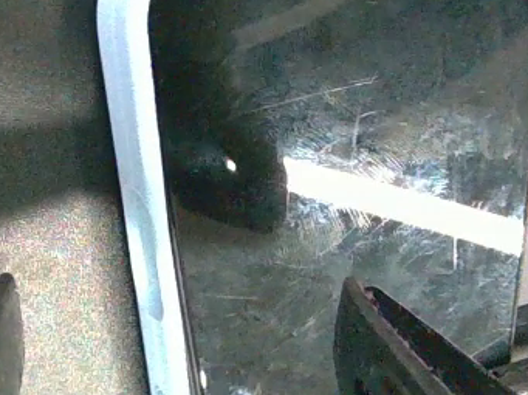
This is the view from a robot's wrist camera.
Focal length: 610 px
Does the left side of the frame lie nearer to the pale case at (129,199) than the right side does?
Yes.
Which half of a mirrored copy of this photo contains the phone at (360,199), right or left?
Left.
